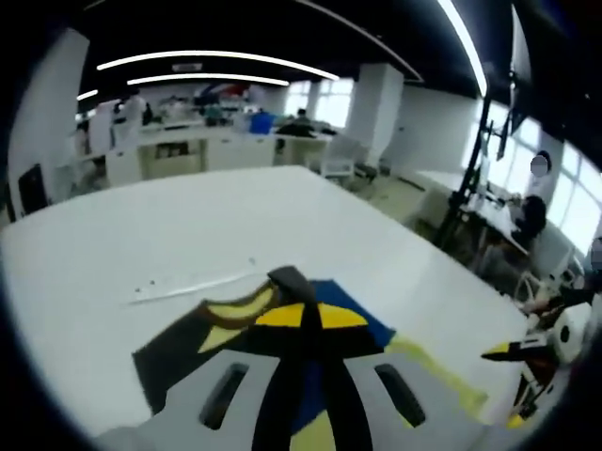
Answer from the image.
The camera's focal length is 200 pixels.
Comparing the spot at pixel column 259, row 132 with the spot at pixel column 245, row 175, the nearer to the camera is the spot at pixel column 245, row 175.
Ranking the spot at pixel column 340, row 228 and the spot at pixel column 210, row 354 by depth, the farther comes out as the spot at pixel column 340, row 228.
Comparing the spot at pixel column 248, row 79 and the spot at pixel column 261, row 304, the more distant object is the spot at pixel column 248, row 79.
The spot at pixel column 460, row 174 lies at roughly 126.2 inches from the camera.
